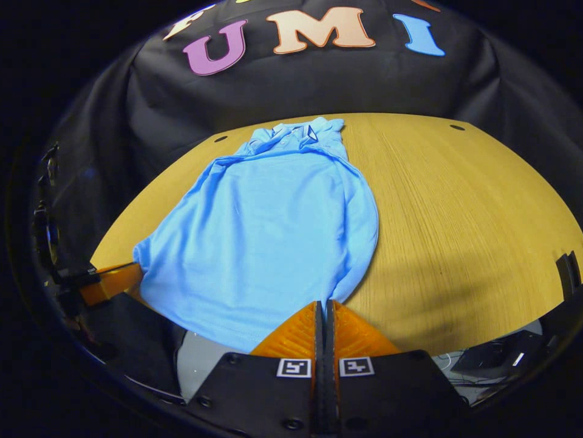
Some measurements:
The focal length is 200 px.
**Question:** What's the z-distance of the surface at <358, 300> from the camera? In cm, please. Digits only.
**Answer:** 14.1

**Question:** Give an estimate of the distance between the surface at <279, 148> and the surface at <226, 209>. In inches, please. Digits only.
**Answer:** 8.1

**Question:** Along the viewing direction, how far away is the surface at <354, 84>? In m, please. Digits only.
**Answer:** 0.496

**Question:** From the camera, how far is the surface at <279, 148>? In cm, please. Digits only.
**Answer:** 39.3

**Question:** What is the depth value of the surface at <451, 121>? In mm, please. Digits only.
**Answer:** 424

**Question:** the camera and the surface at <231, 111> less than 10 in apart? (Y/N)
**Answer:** N

